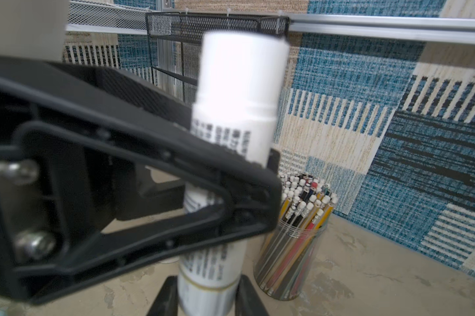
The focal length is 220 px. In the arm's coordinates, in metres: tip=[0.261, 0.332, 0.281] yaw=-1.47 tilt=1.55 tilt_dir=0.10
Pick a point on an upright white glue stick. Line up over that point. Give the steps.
Upright white glue stick: at (236, 107)
Spot straight below the gripper: (204, 291)
Error right in the picture: about 0.004 m
Error up in the picture: about -0.002 m
Picture right, in the arm's axes = (cos(yaw), sin(yaw)) = (cos(-1.47), sin(-1.47)) = (0.101, -0.995)
Picture up, in the arm's axes = (-sin(yaw), cos(yaw)) = (0.995, 0.101)
Move = error right * picture right + error up * picture up = 0.004 * (0.101, -0.995) + (-0.002) * (0.995, 0.101) = (-0.002, -0.004) m
New position = tip + move = (0.261, 0.332) + (-0.002, -0.004) = (0.259, 0.328) m
Distance to move = sqrt((-0.002)^2 + (-0.004)^2) = 0.004 m
Lined up before moving (within 0.02 m)? 0.004 < 0.02, so yes
